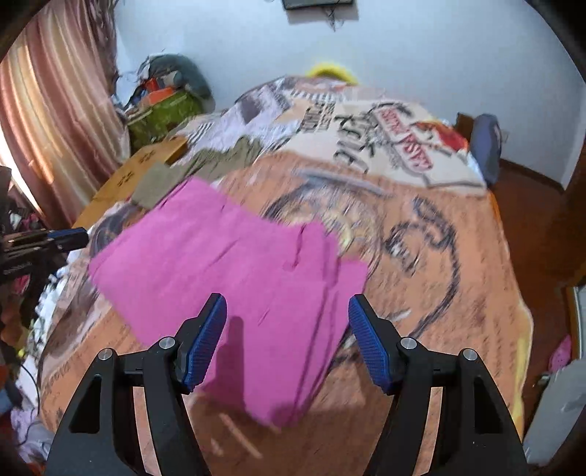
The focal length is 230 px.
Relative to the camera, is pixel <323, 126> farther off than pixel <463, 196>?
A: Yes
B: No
A
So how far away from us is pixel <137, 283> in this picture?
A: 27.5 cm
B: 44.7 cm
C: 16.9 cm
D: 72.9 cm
C
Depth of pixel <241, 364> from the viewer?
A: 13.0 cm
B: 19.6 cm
A
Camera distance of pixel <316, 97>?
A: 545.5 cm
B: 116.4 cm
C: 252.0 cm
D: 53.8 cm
D
